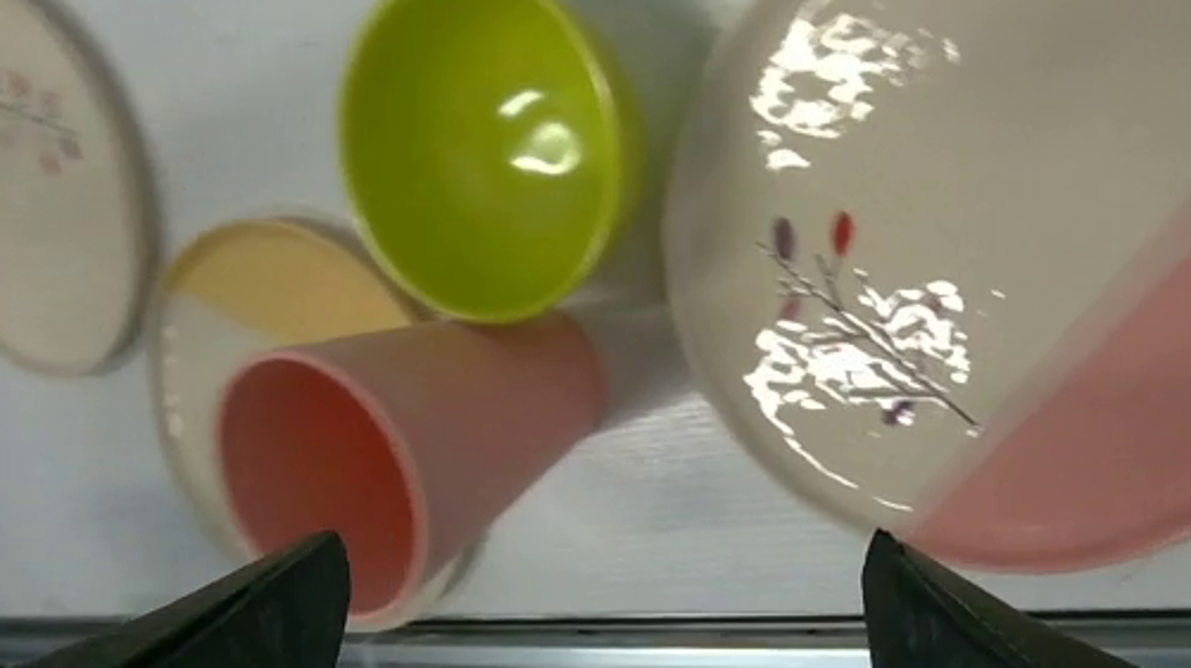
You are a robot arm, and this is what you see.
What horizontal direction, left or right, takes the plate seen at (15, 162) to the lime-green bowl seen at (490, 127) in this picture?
right
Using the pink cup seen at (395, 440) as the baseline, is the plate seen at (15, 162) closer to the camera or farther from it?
farther
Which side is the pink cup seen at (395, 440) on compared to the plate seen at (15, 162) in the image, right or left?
right
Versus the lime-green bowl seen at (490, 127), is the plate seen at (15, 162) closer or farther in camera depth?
farther
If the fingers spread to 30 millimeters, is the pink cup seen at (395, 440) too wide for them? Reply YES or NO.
YES
